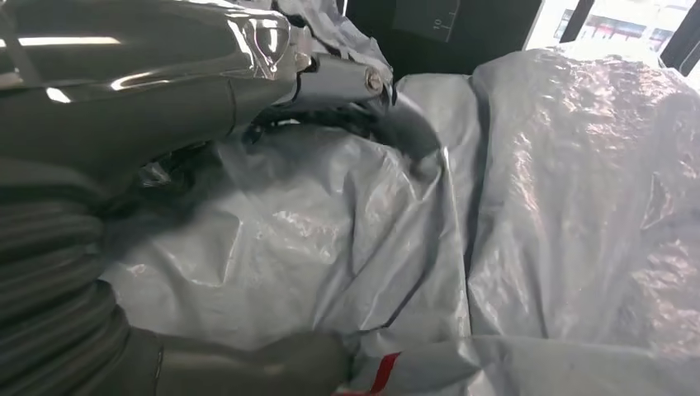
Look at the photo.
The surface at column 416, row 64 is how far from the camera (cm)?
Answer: 28.5 centimetres.
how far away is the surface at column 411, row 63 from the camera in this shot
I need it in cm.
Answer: 28.6 centimetres.
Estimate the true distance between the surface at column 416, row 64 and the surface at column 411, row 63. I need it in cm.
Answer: 0.4 centimetres.
